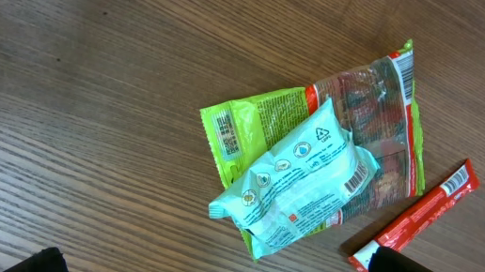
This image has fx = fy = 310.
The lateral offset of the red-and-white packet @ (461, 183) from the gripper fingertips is 23.6 centimeters to the right.
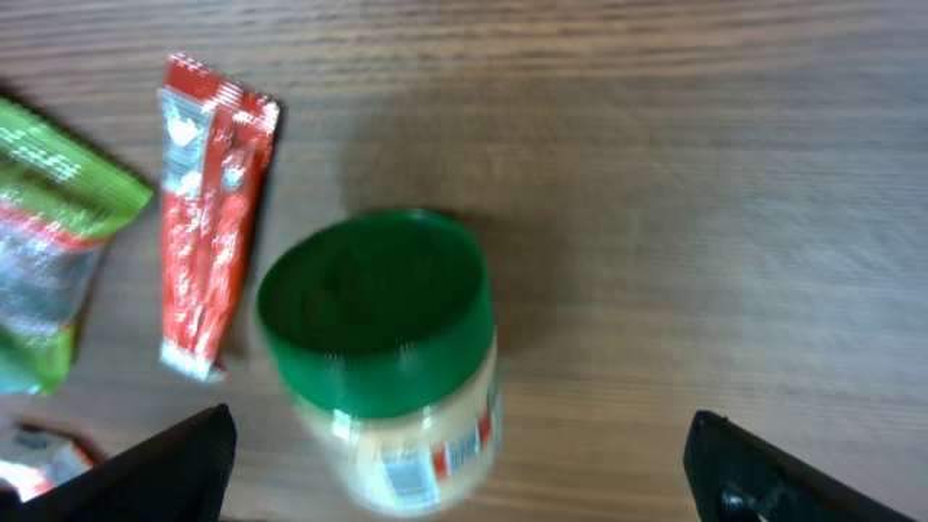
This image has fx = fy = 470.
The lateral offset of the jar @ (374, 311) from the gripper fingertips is 2.2 centimeters to the left.
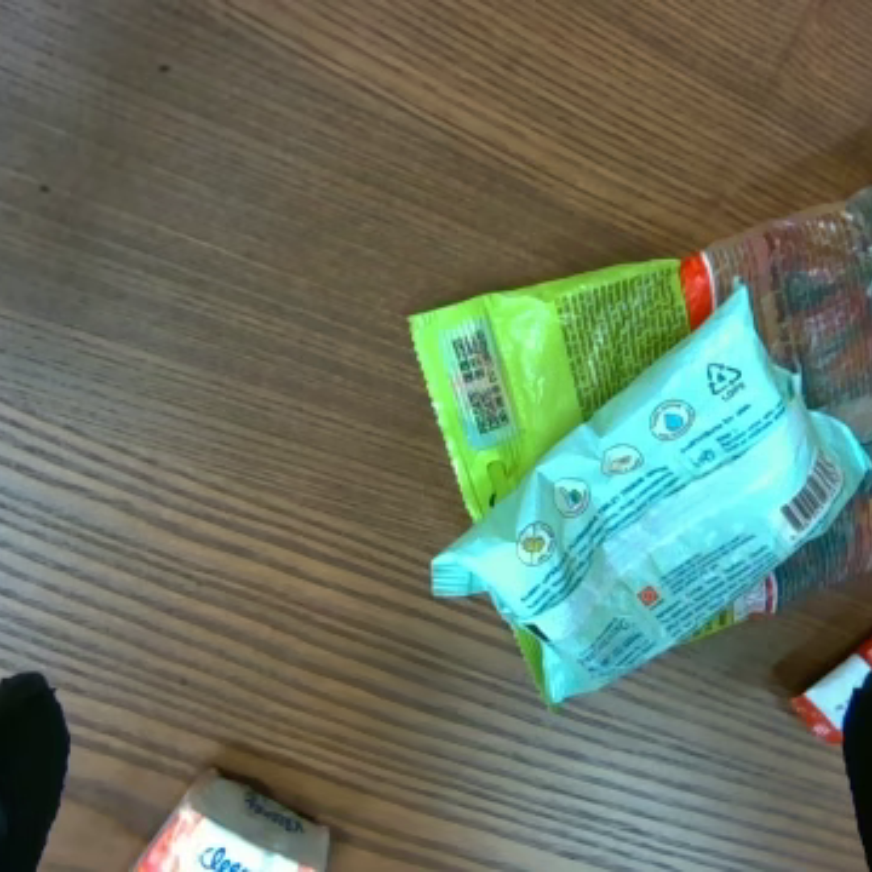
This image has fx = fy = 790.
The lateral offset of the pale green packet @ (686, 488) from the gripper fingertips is 6.5 centimeters to the right.
